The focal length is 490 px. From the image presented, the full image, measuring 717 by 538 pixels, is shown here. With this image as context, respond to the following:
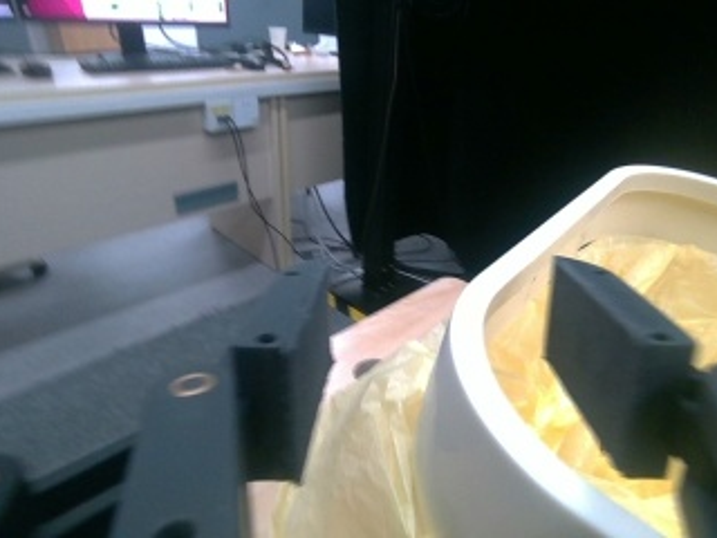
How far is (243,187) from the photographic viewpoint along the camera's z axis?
1.60 metres

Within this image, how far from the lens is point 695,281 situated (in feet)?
0.64

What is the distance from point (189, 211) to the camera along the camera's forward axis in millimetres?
1517

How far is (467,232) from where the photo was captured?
162.2 cm

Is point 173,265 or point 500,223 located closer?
point 500,223

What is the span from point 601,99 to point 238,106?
997mm

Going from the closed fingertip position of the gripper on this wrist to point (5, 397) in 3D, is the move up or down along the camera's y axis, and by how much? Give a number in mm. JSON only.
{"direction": "down", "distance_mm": 319}

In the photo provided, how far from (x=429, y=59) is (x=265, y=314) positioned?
1484 mm

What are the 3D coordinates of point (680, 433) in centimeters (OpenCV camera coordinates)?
(4.8, 2.5, 6.9)

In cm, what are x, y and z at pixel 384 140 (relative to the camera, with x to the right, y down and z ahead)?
(7.8, -38.3, 144.4)

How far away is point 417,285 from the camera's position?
1.74m

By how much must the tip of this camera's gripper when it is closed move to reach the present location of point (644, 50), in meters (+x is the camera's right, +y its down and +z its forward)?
(0.614, -0.491, 0.915)

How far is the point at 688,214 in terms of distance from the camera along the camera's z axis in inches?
7.65

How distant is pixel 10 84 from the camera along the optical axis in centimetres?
120.9

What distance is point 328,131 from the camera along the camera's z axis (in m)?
1.72

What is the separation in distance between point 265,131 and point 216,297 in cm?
58.4

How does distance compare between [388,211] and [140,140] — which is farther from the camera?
[388,211]

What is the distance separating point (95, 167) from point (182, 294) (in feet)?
1.80

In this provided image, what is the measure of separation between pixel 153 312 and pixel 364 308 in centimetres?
68.3

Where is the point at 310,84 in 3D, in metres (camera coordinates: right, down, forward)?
(-0.154, -0.599, 1.588)

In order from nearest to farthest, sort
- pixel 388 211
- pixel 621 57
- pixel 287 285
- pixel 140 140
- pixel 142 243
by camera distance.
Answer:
1. pixel 287 285
2. pixel 621 57
3. pixel 140 140
4. pixel 388 211
5. pixel 142 243

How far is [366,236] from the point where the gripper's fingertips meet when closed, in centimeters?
151.5

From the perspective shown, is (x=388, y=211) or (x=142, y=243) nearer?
(x=388, y=211)

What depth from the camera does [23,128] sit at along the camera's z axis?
3.810 feet

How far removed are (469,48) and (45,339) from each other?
1498mm

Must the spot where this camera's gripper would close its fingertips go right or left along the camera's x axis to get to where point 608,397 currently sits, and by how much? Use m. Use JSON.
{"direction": "right", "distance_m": 0.024}

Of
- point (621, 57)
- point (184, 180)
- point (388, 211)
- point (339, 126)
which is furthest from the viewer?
point (339, 126)
